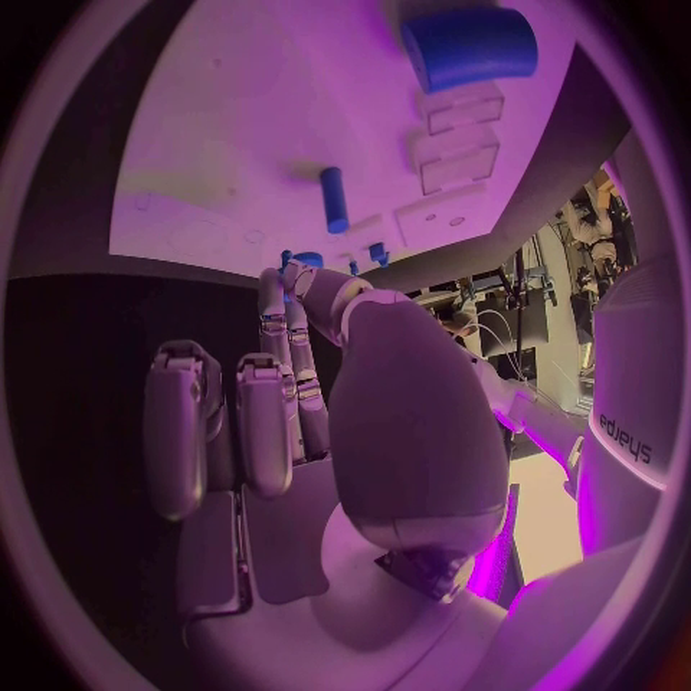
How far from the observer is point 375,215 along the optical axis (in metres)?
0.200

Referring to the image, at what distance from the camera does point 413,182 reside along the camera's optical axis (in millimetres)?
155

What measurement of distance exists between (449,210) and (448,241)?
11.3 centimetres

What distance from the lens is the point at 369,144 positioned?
11.2 centimetres

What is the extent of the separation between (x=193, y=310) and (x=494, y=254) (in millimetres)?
679

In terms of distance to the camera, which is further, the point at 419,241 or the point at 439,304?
the point at 439,304

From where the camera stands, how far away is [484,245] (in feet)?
1.115

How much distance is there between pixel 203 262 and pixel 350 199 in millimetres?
188

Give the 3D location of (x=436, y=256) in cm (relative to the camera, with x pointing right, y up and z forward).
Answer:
(21.0, 15.3, 37.4)

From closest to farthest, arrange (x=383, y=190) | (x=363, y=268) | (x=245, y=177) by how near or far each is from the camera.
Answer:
(x=245, y=177)
(x=383, y=190)
(x=363, y=268)

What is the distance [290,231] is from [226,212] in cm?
7.5

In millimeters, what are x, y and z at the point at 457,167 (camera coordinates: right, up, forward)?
(94, 114, 114)

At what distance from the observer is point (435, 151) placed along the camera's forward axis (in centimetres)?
10.3

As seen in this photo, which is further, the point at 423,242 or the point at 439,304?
the point at 439,304

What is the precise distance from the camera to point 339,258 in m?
0.295

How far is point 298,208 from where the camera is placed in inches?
6.56

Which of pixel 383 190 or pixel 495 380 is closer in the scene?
pixel 383 190

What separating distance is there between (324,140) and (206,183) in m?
0.089

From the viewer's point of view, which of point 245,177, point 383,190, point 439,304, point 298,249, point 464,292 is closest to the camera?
point 245,177

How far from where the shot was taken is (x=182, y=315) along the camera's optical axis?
9.74 inches

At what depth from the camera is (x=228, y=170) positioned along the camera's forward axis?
0.336 ft

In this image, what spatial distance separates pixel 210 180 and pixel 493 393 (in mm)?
553

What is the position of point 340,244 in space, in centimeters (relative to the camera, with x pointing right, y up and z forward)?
(0.0, 11.1, 25.2)
